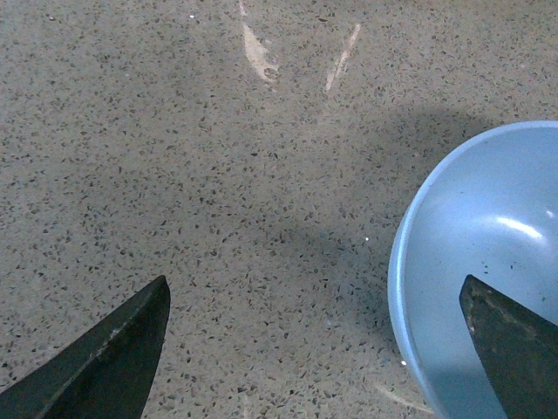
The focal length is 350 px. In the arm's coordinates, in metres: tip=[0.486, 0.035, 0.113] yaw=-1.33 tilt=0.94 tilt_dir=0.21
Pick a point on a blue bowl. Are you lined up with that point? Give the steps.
Blue bowl: pixel (481, 218)
Where the gripper would land if it went straight down: (289, 318)
Gap right in the image ~ 0.098 m
Gap up in the image ~ 0.049 m
Image right, in the arm's axes = (cos(yaw), sin(yaw)) = (cos(-1.33), sin(-1.33)) = (0.238, -0.971)
Image up, in the arm's axes = (-sin(yaw), cos(yaw)) = (0.971, 0.238)
Move = gap right * image right + gap up * image up = 0.098 * (0.238, -0.971) + 0.049 * (0.971, 0.238) = (0.071, -0.083) m
Target = tip + move = (0.486, 0.035) + (0.071, -0.083) = (0.557, -0.048) m
Distance to move = sqrt(0.071**2 + (-0.083)**2) = 0.109 m
Lined up (within 0.02 m)? 0.109 >= 0.02, so no
